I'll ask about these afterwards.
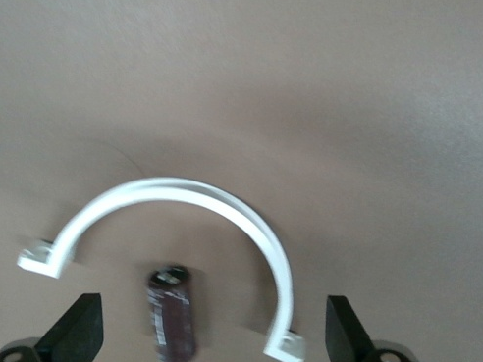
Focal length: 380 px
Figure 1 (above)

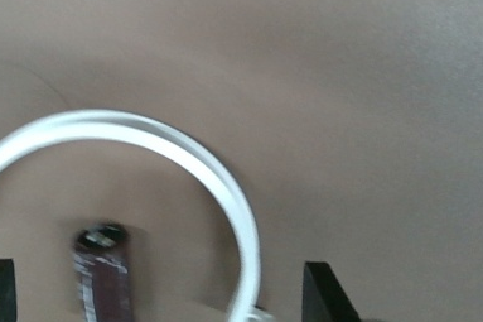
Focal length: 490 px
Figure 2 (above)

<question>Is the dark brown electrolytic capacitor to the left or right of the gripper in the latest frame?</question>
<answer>left</answer>
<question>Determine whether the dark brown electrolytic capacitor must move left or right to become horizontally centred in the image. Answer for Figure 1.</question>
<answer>right</answer>
